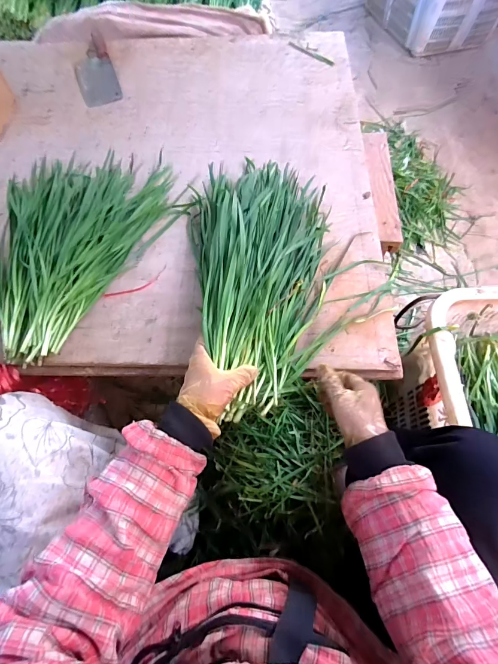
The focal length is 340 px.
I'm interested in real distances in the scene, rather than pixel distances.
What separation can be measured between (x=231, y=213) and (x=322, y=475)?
0.511m

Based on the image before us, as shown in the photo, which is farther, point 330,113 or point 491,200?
point 491,200

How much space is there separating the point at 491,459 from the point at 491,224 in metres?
0.991

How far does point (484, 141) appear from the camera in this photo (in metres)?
1.288

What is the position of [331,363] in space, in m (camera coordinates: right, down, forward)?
(0.121, 0.046, 0.494)

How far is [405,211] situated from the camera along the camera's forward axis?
3.512 feet

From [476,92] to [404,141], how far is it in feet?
1.511

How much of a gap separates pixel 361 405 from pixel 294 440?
33.1cm

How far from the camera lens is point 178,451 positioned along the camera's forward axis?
0.337 metres

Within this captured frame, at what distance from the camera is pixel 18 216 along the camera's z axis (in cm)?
59.6

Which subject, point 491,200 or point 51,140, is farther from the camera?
point 491,200

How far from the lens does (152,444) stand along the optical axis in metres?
0.329

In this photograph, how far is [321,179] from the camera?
650 mm

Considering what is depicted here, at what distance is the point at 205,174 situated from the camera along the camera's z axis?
67.1 cm

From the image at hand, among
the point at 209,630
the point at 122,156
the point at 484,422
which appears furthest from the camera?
the point at 122,156

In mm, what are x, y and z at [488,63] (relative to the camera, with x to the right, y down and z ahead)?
(1010, -1133, 1428)

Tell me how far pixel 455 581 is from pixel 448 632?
0.125ft

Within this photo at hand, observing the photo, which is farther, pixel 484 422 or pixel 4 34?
pixel 4 34

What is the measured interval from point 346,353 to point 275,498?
0.333 meters

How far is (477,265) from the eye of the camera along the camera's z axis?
1.022 metres

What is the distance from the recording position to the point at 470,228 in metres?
1.080

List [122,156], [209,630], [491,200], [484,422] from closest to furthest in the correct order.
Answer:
[209,630] → [484,422] → [122,156] → [491,200]

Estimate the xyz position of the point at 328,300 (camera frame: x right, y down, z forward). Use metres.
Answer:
(0.126, -0.050, 0.537)
